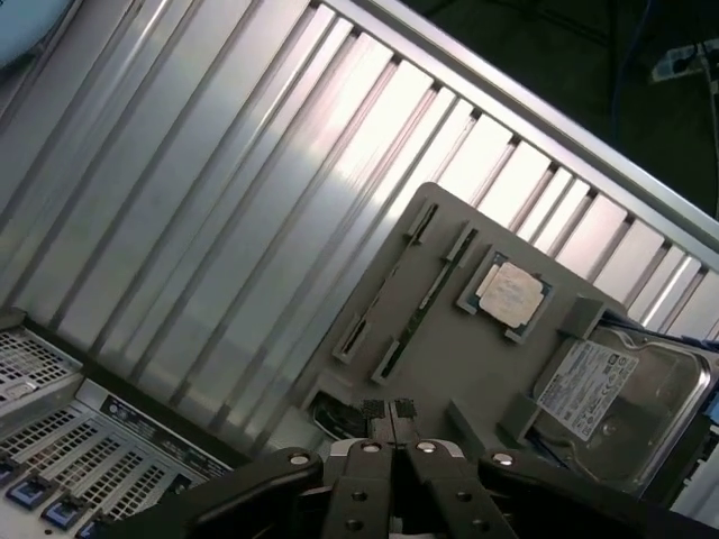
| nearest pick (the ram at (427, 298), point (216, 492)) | Point (216, 492) |
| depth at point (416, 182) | 36.7 centimetres |
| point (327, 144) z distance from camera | 36.5 centimetres |
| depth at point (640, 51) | 114.4 centimetres |
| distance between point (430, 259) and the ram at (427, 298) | 3.2 centimetres |
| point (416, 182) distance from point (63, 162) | 29.0 centimetres |
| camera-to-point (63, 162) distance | 35.9 centimetres |
